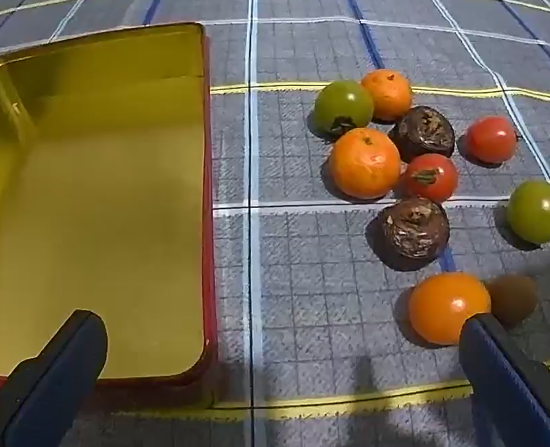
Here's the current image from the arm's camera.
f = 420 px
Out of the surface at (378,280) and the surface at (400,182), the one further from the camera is the surface at (400,182).
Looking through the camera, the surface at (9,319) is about 18.5 centimetres away.
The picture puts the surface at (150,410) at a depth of 16.5 centimetres.
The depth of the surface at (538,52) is 34.1 centimetres.
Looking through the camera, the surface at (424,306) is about 16.9 centimetres away.
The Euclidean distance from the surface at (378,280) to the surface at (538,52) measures 32.7 centimetres.
